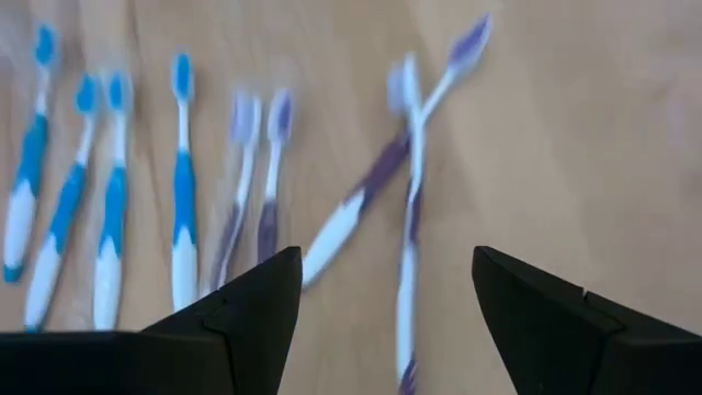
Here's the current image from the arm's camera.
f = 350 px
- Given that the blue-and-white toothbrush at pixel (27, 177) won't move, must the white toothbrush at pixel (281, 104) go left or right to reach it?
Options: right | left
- left
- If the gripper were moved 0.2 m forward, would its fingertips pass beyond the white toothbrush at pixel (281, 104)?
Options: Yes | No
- Yes
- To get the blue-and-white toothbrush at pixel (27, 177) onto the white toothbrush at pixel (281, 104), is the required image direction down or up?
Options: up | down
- up
